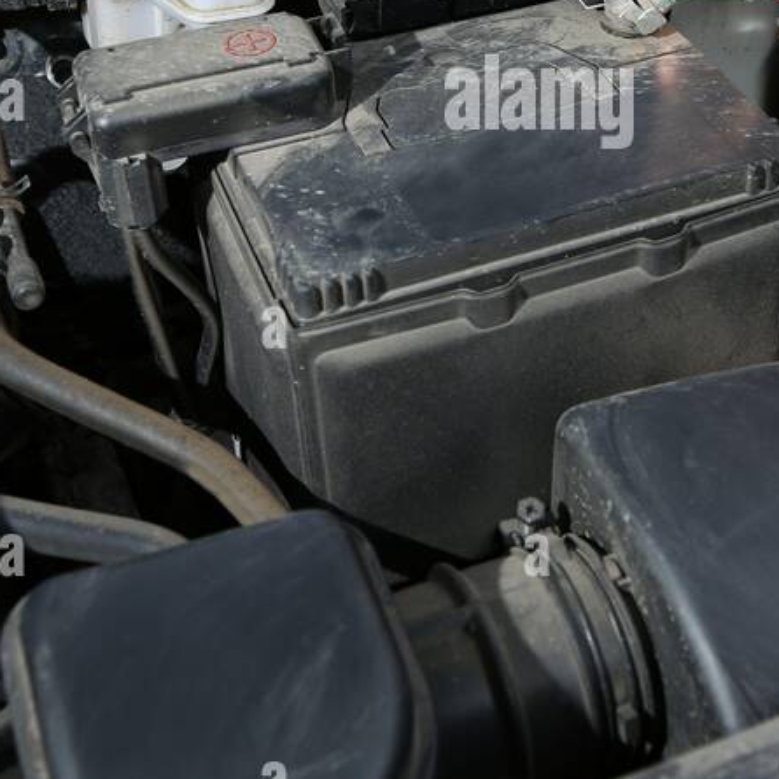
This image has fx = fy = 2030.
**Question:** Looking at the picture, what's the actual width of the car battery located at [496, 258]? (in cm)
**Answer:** 23.0

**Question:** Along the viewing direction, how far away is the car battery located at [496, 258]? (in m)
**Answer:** 0.744

